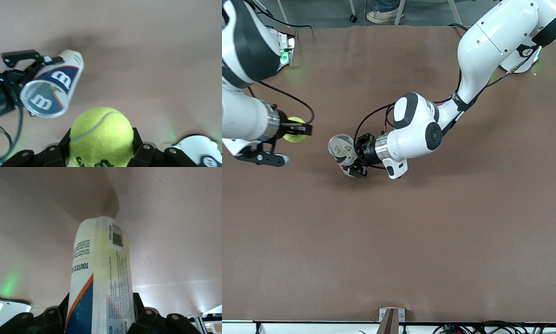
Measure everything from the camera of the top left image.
Operator: How far back from the lens is the yellow-green tennis ball at (x=101, y=137)? Use centimeters.
Robot: about 10.7 cm
Operator: need distance point (x=28, y=99) to the yellow-green tennis ball at (x=101, y=137)
Use centimeters.
Robot: about 18.1 cm
Operator: Between point (x=47, y=154) and point (x=65, y=26), which is nearer the lens?
Robot: point (x=47, y=154)
Operator: Roughly how far is point (x=65, y=26) from point (x=47, y=154) in the actual scene? Use centimeters.
Robot: about 35.6 cm
Operator: Does the camera see point (x=28, y=99) at a greater distance than point (x=85, y=65)? (Y/N)
Robot: N
